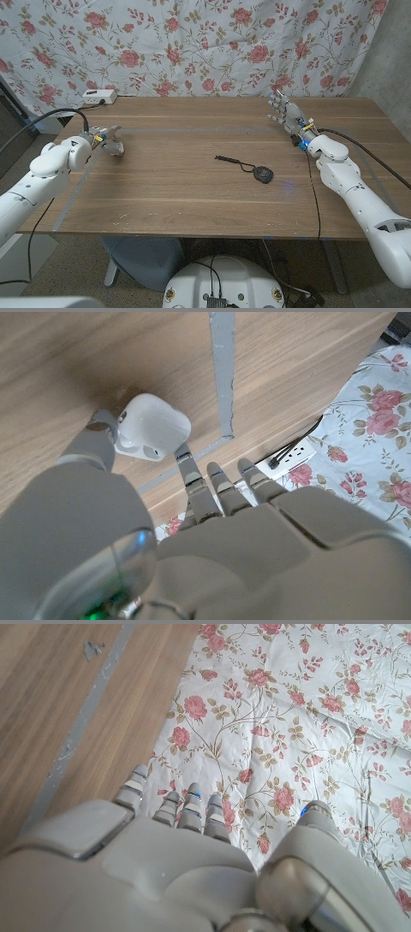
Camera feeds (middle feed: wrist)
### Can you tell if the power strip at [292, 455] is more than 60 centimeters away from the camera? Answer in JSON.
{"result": false}

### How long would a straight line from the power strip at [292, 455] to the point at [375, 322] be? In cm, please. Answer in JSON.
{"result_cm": 25.9}

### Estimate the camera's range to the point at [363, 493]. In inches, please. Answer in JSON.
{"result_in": 18.7}

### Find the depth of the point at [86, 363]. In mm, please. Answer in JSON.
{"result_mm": 104}

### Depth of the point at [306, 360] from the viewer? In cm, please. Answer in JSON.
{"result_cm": 22.1}

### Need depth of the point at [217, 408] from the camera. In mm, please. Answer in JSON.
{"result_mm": 207}

